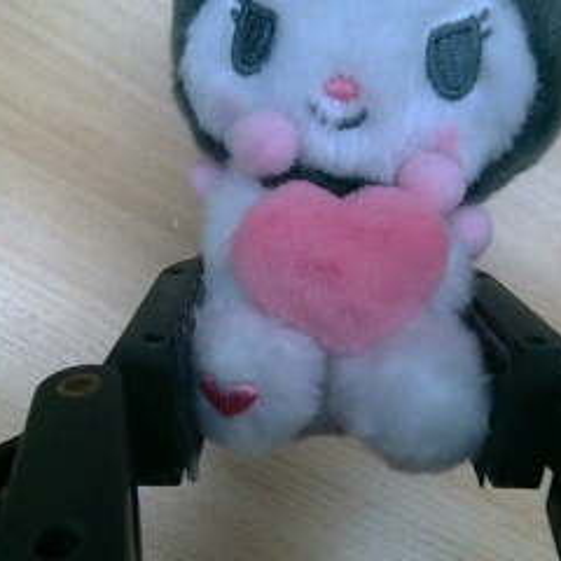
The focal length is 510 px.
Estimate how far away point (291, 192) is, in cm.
6.4
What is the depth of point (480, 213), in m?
0.08
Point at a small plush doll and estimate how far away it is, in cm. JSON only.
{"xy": [372, 108], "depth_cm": 6.5}
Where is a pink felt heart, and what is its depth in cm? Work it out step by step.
Location: (340, 260)
Opposite edges: (259, 203), (425, 305)
Span in the image = √((425 - 259)² + (305 - 203)²) = 195 px
Real span ≈ 2.5 cm
Depth = focal length × real span / span in the image = 510 × 2.5 / 195 = 6.5 cm
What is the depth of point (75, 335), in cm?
14.0
